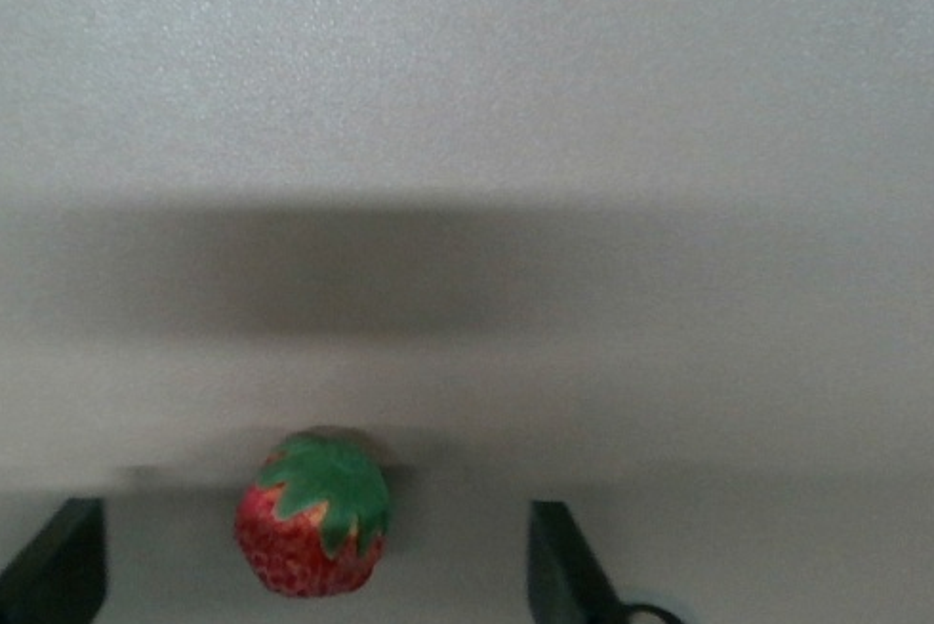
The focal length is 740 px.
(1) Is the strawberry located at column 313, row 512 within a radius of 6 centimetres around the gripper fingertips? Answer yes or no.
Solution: Yes.
